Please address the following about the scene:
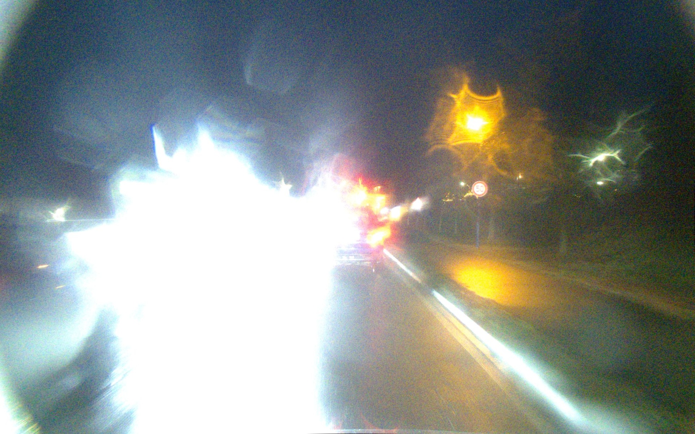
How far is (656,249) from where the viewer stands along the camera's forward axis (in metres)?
18.2

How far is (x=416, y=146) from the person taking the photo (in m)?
63.9

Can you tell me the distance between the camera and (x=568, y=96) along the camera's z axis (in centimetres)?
2110

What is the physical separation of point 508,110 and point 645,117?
532cm

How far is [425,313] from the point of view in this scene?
9.16 m

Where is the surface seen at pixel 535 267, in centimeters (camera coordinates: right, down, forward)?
(485, 136, 1552)

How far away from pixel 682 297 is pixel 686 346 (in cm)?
468

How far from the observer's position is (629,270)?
53.5ft

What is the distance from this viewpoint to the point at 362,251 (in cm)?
1377

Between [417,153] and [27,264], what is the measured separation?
60.9 meters

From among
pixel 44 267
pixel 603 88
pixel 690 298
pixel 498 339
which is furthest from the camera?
pixel 603 88

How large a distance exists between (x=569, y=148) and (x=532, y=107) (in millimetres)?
3932

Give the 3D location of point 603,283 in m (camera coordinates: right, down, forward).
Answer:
(5.26, 1.40, 12.30)

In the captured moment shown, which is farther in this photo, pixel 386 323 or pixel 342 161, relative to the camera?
pixel 342 161

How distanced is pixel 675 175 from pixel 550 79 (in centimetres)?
626

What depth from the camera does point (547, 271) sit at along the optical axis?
14552 millimetres

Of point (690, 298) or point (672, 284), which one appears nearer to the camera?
point (690, 298)

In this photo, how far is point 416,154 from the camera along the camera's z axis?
210 feet

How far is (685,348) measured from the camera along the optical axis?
20.5ft

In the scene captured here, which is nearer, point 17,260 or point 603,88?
point 17,260

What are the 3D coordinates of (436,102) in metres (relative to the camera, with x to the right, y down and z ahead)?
(3.38, -4.30, 23.65)

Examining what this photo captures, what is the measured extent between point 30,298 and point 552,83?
18.9m

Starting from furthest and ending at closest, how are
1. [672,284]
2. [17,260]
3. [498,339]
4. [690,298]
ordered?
[672,284], [690,298], [498,339], [17,260]
